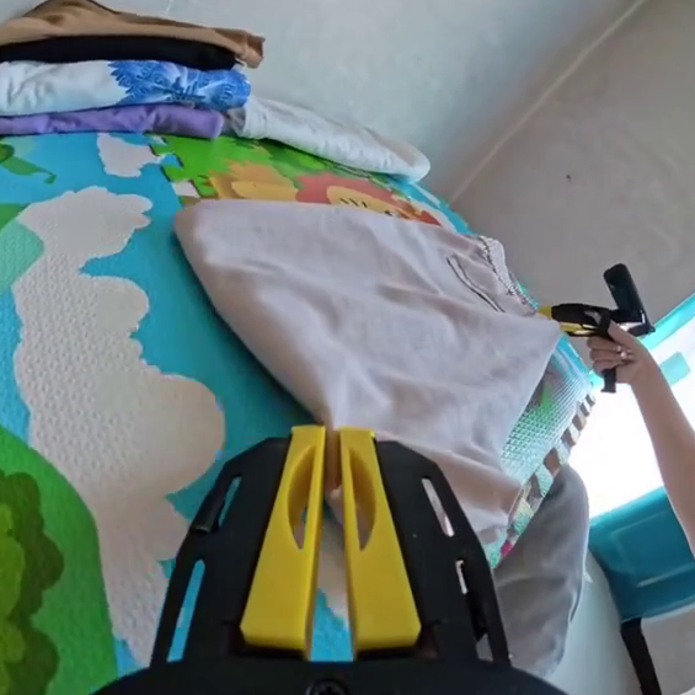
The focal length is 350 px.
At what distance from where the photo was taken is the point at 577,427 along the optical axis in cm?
48.6

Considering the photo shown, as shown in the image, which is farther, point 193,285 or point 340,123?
point 340,123

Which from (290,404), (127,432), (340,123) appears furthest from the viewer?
(340,123)

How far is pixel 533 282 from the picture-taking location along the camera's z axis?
1577mm

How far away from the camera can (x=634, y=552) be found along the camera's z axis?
4.478 feet

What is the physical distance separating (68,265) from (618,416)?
2.15 m

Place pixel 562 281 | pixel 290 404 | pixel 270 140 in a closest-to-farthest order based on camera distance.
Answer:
pixel 290 404, pixel 270 140, pixel 562 281

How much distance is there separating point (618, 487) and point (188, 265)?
7.437ft

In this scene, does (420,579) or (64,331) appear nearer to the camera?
(420,579)

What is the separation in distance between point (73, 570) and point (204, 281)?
20.9cm

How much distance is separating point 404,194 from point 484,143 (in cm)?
108.3

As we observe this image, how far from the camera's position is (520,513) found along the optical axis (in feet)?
0.94

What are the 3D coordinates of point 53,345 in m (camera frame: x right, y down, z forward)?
(-0.175, -0.011, 0.165)

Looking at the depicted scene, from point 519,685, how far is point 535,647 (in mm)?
469

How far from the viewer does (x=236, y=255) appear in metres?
0.27

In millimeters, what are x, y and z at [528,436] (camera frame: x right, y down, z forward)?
(215, 96, 368)

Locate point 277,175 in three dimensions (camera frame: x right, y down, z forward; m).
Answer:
(-0.102, -0.265, 0.499)

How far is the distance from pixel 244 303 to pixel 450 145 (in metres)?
1.53

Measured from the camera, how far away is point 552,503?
0.38 meters

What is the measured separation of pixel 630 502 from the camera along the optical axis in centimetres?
143.3

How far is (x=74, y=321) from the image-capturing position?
0.598ft

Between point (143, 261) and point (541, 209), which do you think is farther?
point (541, 209)

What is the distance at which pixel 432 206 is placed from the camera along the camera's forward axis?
832 millimetres
